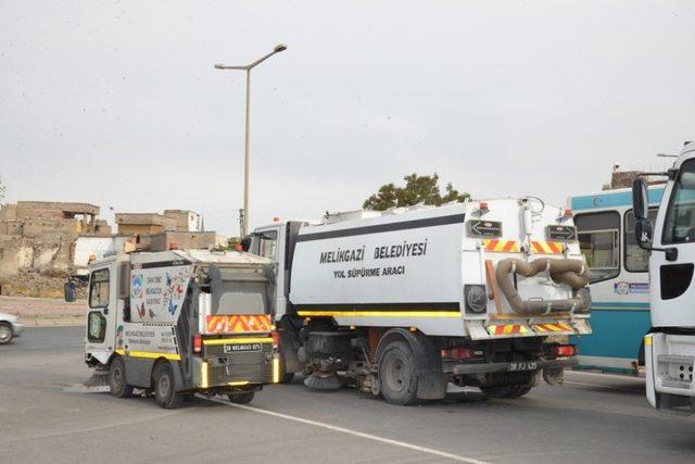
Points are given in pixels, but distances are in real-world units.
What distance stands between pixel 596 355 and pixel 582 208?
2.52 meters

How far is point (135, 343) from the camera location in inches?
512

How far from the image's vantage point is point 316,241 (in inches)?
583

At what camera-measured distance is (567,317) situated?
1221cm

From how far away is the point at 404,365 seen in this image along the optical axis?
40.8ft

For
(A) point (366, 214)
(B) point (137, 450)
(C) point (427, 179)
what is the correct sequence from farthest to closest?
(C) point (427, 179) > (A) point (366, 214) > (B) point (137, 450)

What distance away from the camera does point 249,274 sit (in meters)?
12.5

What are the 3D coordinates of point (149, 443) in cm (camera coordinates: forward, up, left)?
(925, -238, 223)

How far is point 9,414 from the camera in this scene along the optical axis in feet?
38.3

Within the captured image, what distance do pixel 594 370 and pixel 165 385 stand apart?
7.12 metres

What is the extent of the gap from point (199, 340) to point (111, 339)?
107 inches

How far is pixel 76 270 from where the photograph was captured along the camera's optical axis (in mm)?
63375

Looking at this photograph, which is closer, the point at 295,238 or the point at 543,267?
the point at 543,267

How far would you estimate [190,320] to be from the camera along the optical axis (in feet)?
38.8

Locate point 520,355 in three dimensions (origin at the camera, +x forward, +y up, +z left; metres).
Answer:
(12.32, -1.86, -2.60)

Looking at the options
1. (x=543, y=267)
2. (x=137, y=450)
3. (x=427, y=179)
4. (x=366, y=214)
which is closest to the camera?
(x=137, y=450)

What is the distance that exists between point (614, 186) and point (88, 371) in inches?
902

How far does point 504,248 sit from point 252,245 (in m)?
6.19

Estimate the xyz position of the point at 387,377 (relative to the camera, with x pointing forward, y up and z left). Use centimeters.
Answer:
(1283, -227, -62)

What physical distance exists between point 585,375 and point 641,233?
33.7 ft

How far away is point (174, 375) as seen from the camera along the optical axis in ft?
38.9

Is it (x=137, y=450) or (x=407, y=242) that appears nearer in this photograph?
(x=137, y=450)

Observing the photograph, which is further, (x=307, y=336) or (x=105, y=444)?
(x=307, y=336)
